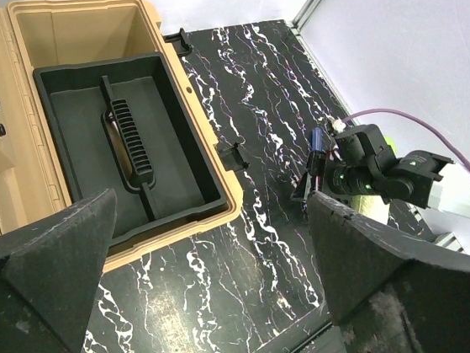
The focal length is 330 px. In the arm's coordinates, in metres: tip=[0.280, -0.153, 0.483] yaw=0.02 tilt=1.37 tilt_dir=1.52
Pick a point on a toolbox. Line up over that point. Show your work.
Toolbox: at (71, 102)
Spot straight below the gripper: (123, 293)
Gap right in the picture ≈ -0.127 m
Gap up in the picture ≈ 0.264 m
Picture right, in the arm's axes = (cos(yaw), sin(yaw)) = (cos(0.02), sin(0.02)) = (1.000, 0.020)
Picture up, in the arm's axes = (-sin(yaw), cos(yaw)) = (-0.020, 1.000)
Move = gap right · picture right + gap up · picture up = -0.127 · (1.000, 0.020) + 0.264 · (-0.020, 1.000) = (-0.132, 0.261) m
Target = tip + move = (0.280, -0.153) + (-0.132, 0.261) = (0.148, 0.108) m
Distance to move = √((-0.132)² + 0.261²) = 0.292 m
Already lined up (within 0.02 m)? 0.292 ≥ 0.02, so no
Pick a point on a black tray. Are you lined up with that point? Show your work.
Black tray: at (113, 110)
Spot straight below the gripper: (123, 293)
Gap right in the picture ≈ -0.061 m
Gap up in the picture ≈ 0.230 m
Picture right, in the arm's axes = (cos(yaw), sin(yaw)) = (cos(0.02), sin(0.02)) = (1.000, 0.020)
Picture up, in the arm's axes = (-sin(yaw), cos(yaw)) = (-0.020, 1.000)
Move = gap right · picture right + gap up · picture up = -0.061 · (1.000, 0.020) + 0.230 · (-0.020, 1.000) = (-0.066, 0.229) m
Target = tip + move = (0.280, -0.153) + (-0.066, 0.229) = (0.214, 0.076) m
Distance to move = √((-0.066)² + 0.229²) = 0.238 m
Lined up (within 0.02 m)? 0.238 ≥ 0.02, so no
